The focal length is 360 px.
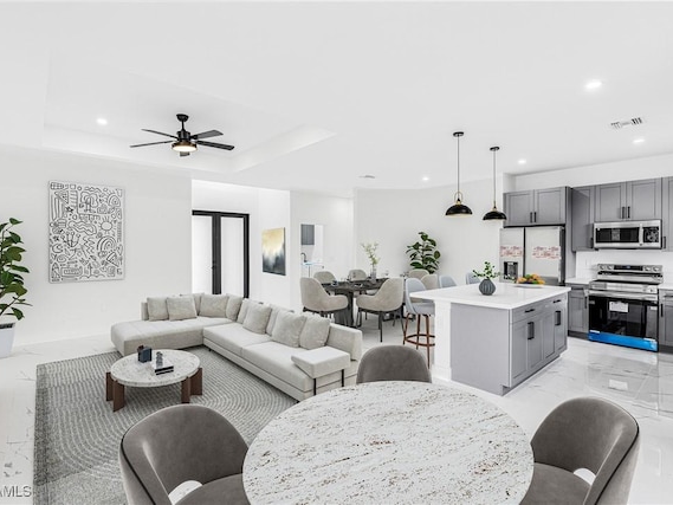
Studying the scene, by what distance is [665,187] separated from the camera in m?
4.96

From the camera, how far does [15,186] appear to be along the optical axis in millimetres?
5016

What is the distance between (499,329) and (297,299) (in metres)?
5.30

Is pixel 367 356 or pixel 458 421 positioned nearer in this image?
pixel 458 421

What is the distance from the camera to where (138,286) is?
608 cm

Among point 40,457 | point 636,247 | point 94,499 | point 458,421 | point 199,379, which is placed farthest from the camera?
point 636,247

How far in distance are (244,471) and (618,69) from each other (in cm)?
349

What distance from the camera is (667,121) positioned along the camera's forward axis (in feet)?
12.5

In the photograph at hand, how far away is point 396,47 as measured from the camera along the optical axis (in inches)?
95.0

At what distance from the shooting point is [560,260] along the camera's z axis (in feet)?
18.4

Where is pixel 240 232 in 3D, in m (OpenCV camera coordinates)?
(-2.35, -0.49, 8.83)

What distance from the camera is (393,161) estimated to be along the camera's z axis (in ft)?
18.2

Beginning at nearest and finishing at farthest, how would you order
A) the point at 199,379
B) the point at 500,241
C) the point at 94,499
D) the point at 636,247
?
the point at 94,499
the point at 199,379
the point at 636,247
the point at 500,241

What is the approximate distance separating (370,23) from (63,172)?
17.6 ft

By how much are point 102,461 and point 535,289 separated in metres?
4.56

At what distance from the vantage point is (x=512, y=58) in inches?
101

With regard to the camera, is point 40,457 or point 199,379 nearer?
point 40,457

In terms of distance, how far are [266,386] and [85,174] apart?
4.52m

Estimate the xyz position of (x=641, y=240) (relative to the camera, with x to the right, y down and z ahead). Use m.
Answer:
(4.18, -0.16, 5.09)

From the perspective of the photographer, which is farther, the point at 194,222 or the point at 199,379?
the point at 194,222

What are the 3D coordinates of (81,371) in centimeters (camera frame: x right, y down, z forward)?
(-285, 133, 398)

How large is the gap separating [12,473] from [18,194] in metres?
4.32

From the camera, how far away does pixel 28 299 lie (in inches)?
203
